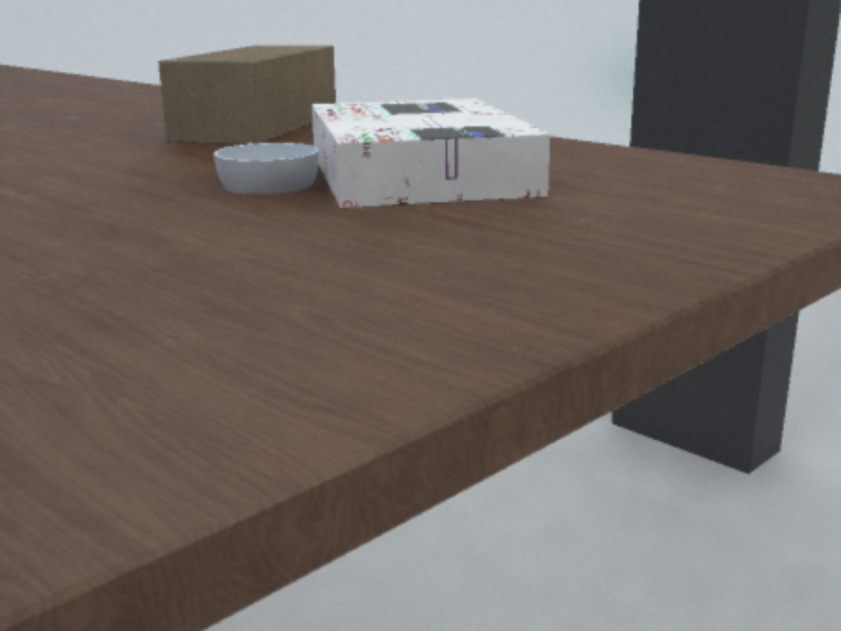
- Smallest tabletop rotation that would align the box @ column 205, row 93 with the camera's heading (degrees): 15°
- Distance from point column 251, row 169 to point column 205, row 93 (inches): 8.6 inches
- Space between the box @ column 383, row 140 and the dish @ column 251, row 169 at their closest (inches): 0.2 inches
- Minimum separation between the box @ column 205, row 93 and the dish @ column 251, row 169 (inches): 5.1 inches
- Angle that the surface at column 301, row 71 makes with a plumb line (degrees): 0°
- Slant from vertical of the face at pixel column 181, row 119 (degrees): 0°
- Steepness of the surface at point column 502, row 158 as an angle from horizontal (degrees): 90°
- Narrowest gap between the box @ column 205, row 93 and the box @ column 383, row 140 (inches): 3.0 inches
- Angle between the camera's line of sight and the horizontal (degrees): 20°
